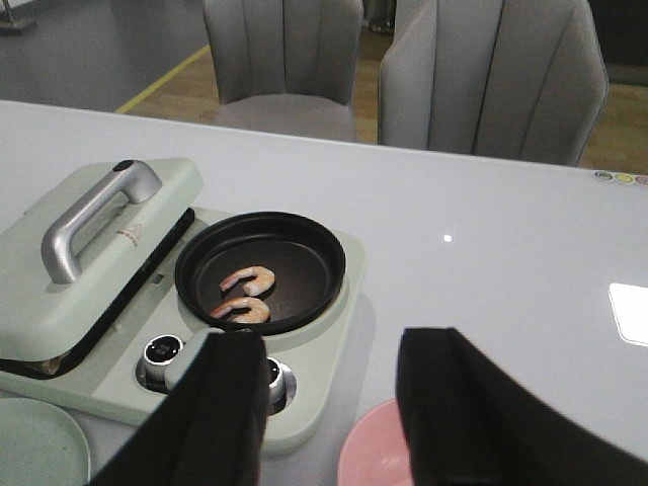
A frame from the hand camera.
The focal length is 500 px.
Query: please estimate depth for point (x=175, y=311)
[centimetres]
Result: approx. 46.0 cm
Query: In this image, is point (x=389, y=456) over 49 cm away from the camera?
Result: no
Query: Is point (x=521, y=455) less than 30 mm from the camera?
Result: no
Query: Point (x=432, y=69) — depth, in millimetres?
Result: approx. 1174 mm
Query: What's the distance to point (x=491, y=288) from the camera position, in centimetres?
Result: approx. 57.0 cm
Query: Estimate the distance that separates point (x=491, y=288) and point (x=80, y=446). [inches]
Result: approx. 17.1 in
